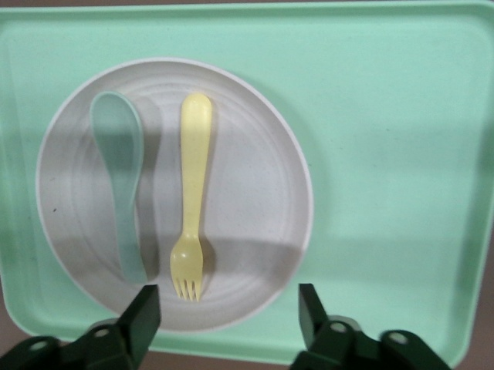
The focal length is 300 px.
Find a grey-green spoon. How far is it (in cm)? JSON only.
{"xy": [116, 121], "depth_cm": 20.4}
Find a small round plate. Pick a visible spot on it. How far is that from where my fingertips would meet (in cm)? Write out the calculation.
Where the fingertips would meet: pixel (229, 294), depth ≈ 16.4 cm
Small round plate: pixel (258, 206), depth ≈ 22.5 cm
Forward = object depth - fingertip depth = 22.5 - 16.4 = 6.1 cm
Right of the fingertips ≈ 1.8 cm
Down from the fingertips ≈ -4.5 cm
Total distance = √(forward² + right² + down²) = √(6.1² + 1.8² + (-4.5)²) = 7.8 cm
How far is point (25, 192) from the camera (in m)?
0.25
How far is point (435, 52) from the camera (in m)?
0.19
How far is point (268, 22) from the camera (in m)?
0.20
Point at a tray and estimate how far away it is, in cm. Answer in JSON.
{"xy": [380, 86], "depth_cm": 20.0}
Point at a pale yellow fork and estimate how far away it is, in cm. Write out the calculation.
Pixel: (186, 257)
Opposite edges: (184, 297), (196, 94)
Span in pixels = √((196 - 184)² + (297 - 94)²) = 203 px
Actual span ≈ 15.8 cm
Distance = focal length · actual span / span in pixels = 300 · 15.8 / 203 = 23.3 cm
